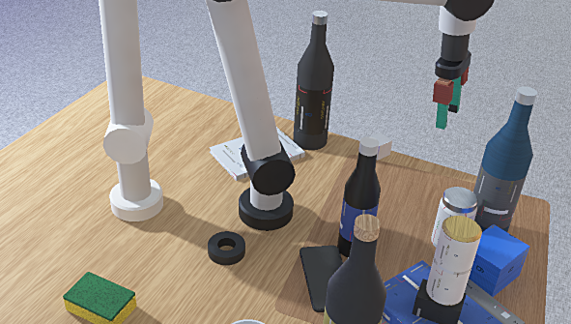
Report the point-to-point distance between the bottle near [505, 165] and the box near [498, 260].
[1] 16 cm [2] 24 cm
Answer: 1
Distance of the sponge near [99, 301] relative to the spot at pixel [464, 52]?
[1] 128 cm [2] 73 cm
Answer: 2
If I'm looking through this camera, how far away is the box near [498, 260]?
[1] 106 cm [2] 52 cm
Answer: 1
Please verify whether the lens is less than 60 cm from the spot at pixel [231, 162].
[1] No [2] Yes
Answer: 1
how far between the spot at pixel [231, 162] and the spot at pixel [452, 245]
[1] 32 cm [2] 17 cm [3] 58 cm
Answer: 3
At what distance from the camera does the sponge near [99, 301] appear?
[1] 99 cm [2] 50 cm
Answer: 1
